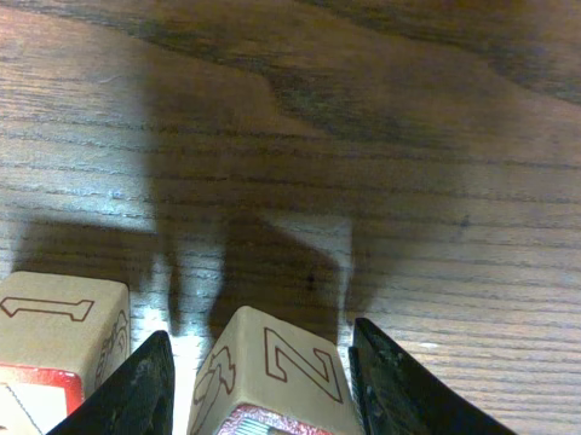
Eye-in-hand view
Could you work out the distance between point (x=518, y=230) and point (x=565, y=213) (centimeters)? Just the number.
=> 1.1
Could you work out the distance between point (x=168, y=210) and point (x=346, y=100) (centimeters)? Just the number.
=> 4.6
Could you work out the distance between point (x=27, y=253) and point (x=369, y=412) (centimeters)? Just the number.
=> 8.6
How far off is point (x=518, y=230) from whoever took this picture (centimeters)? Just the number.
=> 9.8
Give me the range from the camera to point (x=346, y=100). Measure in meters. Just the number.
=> 0.083
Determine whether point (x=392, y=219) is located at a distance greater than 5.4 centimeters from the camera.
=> Yes.
